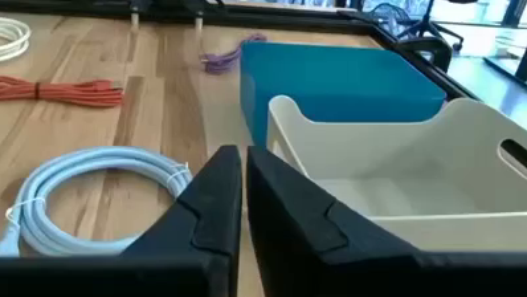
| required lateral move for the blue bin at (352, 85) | right |
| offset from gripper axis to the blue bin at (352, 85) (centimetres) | right: 13 and down: 9 |
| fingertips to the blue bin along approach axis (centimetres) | 29 |
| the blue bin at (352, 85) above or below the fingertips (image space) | above |
